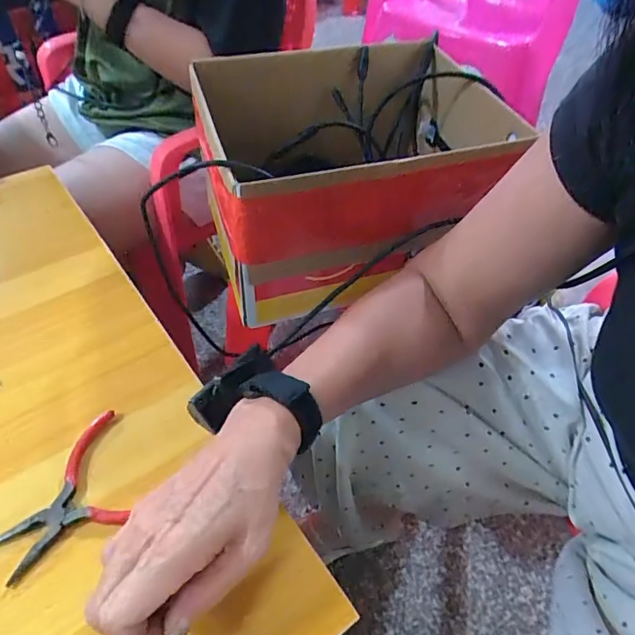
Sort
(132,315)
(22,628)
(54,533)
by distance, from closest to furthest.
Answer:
1. (22,628)
2. (54,533)
3. (132,315)

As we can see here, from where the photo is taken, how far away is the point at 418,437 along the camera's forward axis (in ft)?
1.528

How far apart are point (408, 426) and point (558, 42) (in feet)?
3.939

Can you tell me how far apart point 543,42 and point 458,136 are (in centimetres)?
88.9

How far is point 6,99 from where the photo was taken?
3.542 ft

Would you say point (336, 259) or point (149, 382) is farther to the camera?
point (336, 259)

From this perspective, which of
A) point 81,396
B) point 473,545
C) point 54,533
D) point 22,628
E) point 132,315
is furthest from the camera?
point 473,545

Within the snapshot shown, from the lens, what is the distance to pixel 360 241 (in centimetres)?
45.0

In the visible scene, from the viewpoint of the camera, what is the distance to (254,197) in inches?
14.43

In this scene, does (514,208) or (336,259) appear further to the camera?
(336,259)

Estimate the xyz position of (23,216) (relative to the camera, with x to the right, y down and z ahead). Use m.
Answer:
(-0.335, -0.115, 0.545)

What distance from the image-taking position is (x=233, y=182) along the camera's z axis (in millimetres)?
363

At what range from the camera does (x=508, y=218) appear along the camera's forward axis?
1.117 feet

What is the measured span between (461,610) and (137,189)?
2.722 ft

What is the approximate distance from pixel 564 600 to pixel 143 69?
0.803 metres

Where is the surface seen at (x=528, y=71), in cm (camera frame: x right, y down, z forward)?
(53.2, -62.2, 120.4)

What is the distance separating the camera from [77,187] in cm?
70.5

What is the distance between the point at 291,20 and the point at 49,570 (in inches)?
31.46

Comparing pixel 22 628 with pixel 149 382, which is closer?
pixel 22 628

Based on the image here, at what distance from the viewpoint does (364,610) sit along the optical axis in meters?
0.737

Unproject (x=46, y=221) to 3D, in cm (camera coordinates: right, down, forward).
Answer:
(-31.0, -11.1, 54.7)

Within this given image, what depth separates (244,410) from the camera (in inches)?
12.14

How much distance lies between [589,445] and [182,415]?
1.202ft
